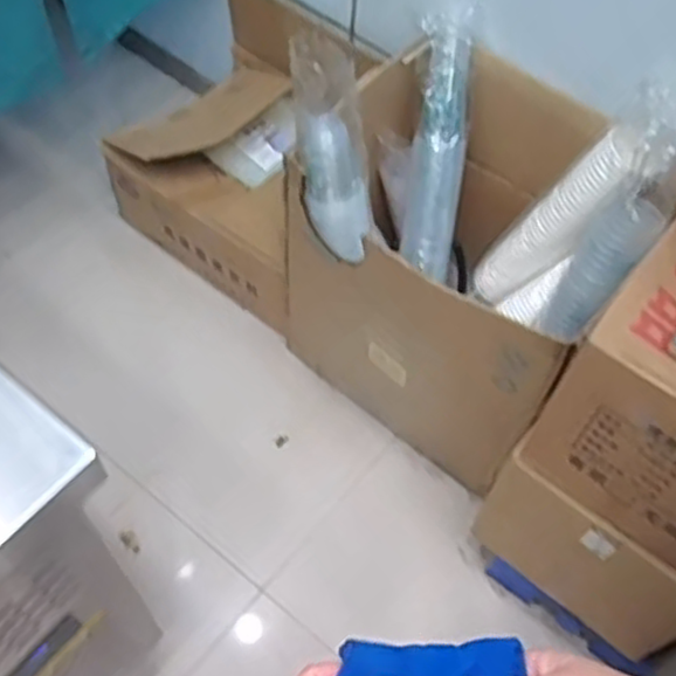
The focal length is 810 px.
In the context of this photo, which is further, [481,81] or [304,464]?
[304,464]

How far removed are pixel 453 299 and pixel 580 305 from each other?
0.247 meters

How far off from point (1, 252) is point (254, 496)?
2.227ft

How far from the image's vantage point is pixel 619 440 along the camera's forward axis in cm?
86.8

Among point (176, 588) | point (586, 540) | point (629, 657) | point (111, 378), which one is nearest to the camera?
point (586, 540)

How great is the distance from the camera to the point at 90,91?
1654 millimetres

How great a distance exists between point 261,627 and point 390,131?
0.798m

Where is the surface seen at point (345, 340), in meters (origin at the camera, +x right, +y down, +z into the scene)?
(0.012, 0.006, 1.296)

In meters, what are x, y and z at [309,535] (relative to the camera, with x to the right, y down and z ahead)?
(-0.048, 0.326, 1.330)

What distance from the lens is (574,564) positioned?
41.98 inches

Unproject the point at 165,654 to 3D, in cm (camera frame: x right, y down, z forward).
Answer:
(-26.3, 48.2, 121.7)

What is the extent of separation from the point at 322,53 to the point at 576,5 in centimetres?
58.8

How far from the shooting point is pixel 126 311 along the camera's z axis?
4.972 feet

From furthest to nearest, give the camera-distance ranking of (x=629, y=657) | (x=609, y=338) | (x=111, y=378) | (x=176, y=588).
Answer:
1. (x=111, y=378)
2. (x=176, y=588)
3. (x=629, y=657)
4. (x=609, y=338)

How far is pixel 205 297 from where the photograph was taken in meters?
1.526

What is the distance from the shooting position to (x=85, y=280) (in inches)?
60.39

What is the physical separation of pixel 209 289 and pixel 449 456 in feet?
1.805

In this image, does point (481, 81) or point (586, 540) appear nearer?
point (586, 540)

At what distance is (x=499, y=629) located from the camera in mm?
1260

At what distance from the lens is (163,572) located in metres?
1.282

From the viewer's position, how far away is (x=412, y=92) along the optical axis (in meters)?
1.244

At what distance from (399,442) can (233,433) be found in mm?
288

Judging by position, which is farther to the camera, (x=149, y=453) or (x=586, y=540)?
(x=149, y=453)
